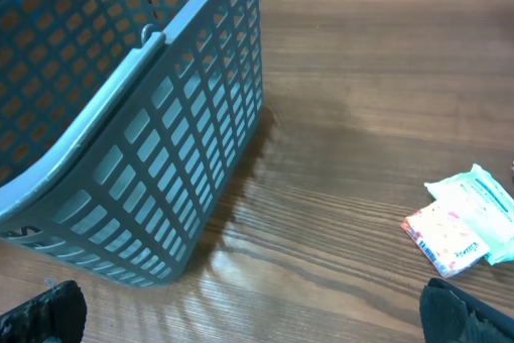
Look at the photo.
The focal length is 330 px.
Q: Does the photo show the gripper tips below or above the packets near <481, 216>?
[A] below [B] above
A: [A]
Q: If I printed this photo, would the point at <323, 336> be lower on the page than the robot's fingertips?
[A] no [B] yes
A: [B]
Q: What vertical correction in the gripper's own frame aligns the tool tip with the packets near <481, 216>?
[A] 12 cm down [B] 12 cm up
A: [A]
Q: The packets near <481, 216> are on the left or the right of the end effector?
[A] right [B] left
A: [A]
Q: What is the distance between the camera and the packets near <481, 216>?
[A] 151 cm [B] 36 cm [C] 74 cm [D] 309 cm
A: [B]
